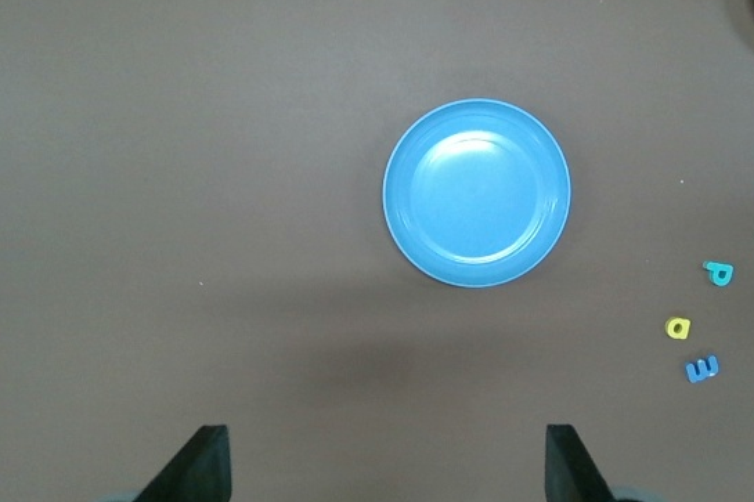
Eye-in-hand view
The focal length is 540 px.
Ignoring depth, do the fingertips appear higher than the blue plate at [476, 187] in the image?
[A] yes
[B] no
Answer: B
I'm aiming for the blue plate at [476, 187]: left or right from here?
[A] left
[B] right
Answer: B
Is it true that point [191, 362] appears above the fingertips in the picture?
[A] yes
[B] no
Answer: A
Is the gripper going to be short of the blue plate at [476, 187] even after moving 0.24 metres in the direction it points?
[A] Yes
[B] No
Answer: A
